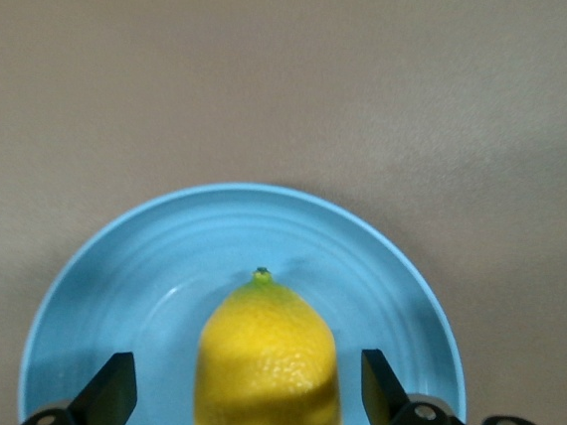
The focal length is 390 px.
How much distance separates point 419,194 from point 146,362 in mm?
159

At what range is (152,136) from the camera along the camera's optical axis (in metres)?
0.195

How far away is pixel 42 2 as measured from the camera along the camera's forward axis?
0.196 m

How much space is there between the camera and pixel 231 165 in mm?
194

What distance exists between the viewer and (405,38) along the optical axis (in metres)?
0.192

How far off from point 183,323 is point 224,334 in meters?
0.052

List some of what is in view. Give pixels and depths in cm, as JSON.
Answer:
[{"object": "small oval yellow lemon", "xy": [268, 368], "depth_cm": 13.3}]

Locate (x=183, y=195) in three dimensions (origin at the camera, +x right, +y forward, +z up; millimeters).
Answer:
(-44, 168, 8)

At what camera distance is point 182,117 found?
19.4 cm

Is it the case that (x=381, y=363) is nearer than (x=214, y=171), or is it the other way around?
(x=381, y=363)

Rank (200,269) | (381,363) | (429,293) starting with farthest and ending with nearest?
(200,269)
(429,293)
(381,363)

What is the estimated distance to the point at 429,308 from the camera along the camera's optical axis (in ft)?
0.551

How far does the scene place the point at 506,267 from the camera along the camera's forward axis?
0.626ft

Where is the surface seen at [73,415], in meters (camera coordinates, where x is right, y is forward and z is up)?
(-0.061, 0.109, -0.059)

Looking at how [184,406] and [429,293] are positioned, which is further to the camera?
[184,406]

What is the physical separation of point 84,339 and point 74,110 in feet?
0.377

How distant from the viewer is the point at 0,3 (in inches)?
7.74

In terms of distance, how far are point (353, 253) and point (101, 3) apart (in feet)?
0.589
